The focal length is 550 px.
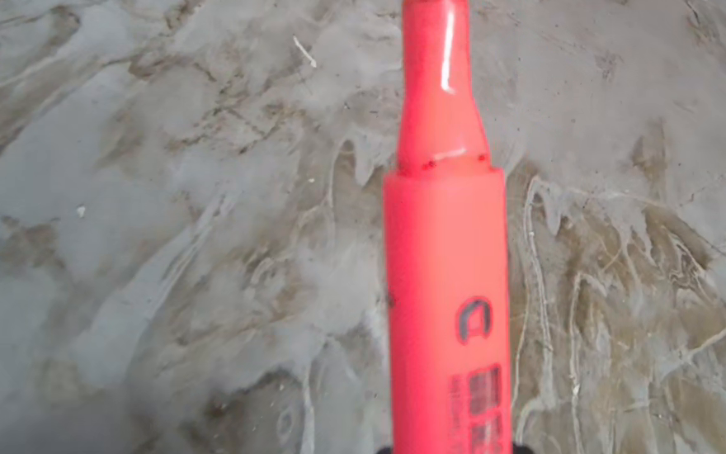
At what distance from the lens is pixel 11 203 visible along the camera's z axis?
19.6 centimetres

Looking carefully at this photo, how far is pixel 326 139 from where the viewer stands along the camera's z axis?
24.0 centimetres

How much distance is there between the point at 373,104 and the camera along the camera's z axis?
0.256m

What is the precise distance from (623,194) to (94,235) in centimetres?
23.8

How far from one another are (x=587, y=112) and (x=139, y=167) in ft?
0.749

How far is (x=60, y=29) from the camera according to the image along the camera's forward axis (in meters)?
0.228

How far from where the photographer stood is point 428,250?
6.2cm

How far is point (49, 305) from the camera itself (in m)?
0.186

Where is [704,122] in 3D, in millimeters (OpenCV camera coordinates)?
(230, -64, 335)

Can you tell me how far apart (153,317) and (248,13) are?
13.4 centimetres

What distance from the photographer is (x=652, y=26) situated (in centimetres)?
37.0

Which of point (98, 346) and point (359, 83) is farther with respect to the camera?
point (359, 83)

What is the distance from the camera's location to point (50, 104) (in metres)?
0.214

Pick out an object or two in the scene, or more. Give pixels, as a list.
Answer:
- pinkish-red pen (445, 249)

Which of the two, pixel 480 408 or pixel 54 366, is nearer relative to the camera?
pixel 480 408

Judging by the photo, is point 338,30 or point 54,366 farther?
point 338,30

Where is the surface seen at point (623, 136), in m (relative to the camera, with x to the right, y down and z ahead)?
(0.153, -0.049, 0.302)
